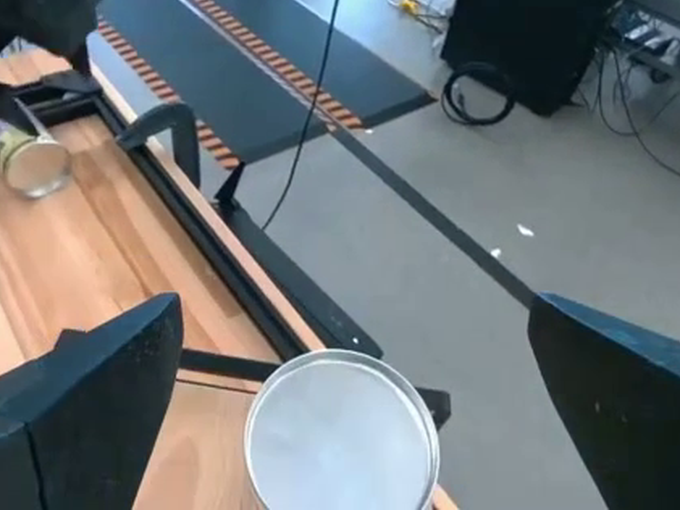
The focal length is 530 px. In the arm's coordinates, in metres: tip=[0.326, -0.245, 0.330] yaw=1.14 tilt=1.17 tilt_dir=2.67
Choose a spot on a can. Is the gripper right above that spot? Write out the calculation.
Can: pixel (341, 444)
Going straight down, the gripper lands at: (317, 478)
Error right in the picture ≈ 0.008 m
Error up in the picture ≈ 0.011 m
Picture right, in the arm's axes = (cos(yaw), sin(yaw)) = (cos(1.14), sin(1.14)) = (0.418, 0.909)
Picture up, in the arm's axes = (-sin(yaw), cos(yaw)) = (-0.909, 0.418)
Move = error right × picture right + error up × picture up = 0.008 × (0.418, 0.909) + 0.011 × (-0.909, 0.418) = (-0.007, 0.012) m
Target = tip + move = (0.326, -0.245) + (-0.007, 0.012) = (0.319, -0.233) m
Length of the move = √((-0.007)² + 0.012²) = 0.014 m
Lined up (within 0.02 m)? 0.014 < 0.02, so yes
